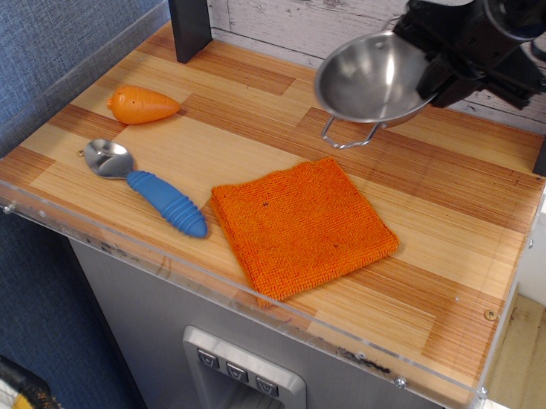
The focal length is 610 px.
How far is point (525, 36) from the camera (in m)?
0.332
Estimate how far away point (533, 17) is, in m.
0.319
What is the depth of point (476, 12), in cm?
36.4
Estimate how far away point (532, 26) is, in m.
0.332
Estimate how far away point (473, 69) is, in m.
0.394
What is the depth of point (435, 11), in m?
0.378
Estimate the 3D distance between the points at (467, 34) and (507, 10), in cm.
3.3
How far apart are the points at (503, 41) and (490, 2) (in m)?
0.027
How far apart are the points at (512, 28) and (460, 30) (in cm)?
5.2
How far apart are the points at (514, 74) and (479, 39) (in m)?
0.039
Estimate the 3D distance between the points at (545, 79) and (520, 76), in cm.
1.8
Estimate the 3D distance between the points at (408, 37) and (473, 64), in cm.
4.7
